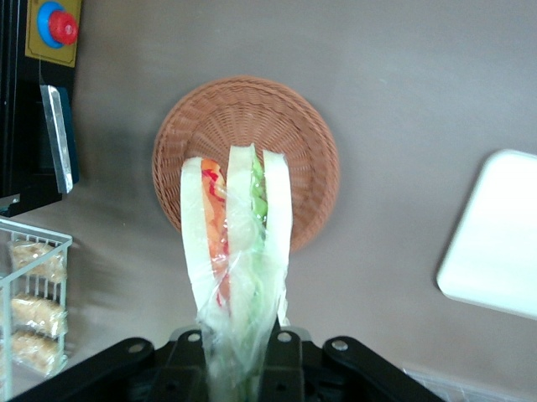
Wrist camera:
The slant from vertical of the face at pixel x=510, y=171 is 89°.
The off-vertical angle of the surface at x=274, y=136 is 87°.
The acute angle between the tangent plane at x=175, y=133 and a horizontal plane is 54°.
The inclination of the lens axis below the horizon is 73°.
